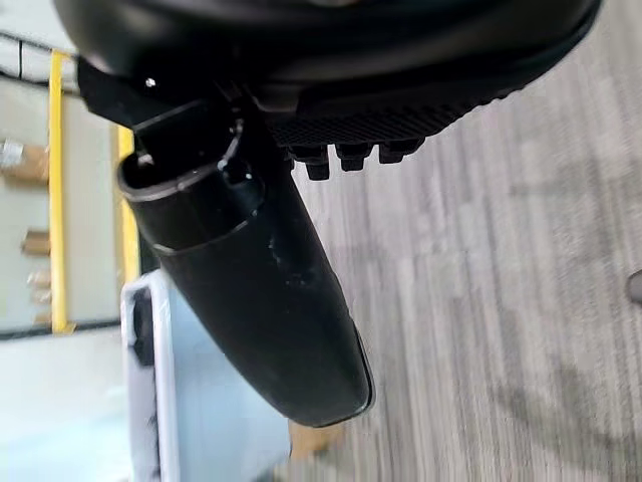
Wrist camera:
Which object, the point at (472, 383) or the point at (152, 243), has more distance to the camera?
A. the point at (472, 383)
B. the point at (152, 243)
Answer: A. the point at (472, 383)
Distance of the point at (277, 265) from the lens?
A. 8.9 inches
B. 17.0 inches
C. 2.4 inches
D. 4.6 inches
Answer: C. 2.4 inches
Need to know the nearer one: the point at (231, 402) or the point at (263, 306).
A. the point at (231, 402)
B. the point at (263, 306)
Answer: B. the point at (263, 306)
